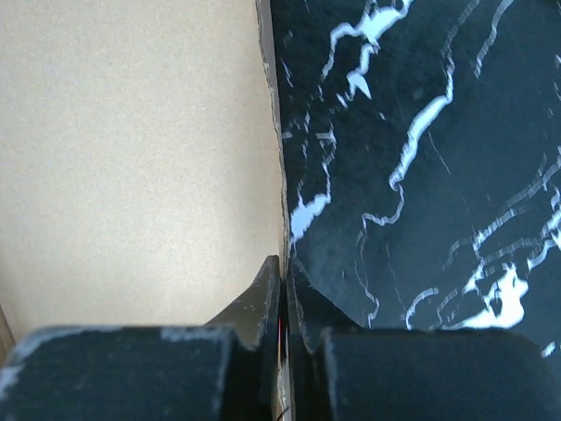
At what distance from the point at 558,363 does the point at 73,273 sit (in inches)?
11.53

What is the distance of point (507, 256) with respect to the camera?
0.19m

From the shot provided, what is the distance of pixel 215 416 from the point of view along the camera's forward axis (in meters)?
0.03

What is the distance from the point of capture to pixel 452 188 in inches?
7.20

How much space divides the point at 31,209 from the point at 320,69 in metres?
0.17

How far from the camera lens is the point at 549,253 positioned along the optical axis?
0.628ft

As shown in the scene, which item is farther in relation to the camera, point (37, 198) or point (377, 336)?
point (37, 198)

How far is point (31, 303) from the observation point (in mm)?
215

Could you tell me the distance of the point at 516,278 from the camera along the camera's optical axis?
7.77 inches

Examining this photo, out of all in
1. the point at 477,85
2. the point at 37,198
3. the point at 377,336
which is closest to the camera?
the point at 377,336

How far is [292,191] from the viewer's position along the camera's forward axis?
0.615ft

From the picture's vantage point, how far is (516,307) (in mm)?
203

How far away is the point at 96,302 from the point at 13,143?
0.317 feet

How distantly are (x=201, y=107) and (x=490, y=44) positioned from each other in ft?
0.44

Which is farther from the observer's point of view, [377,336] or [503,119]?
[503,119]

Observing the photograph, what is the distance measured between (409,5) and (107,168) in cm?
16.3

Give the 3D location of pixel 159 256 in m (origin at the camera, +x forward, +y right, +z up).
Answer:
(0.201, -0.067, -0.025)

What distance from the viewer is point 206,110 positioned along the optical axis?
176mm

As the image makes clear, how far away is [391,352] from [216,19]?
0.17 meters

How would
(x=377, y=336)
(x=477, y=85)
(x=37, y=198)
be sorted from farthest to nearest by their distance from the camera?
(x=37, y=198), (x=477, y=85), (x=377, y=336)

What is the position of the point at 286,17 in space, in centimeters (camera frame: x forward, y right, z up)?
(16.2, 0.3, 8.6)

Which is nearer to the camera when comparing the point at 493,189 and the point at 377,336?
the point at 377,336

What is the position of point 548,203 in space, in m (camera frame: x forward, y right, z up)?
(0.183, 0.138, 0.004)
